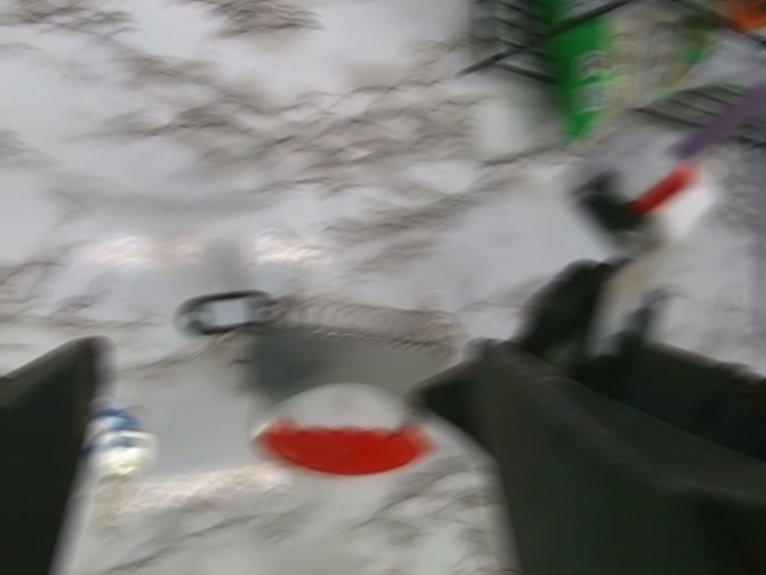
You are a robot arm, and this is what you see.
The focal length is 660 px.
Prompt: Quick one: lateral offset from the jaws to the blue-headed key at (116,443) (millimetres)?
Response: That's 94 millimeters left.

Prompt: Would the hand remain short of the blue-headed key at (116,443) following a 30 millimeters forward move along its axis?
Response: yes

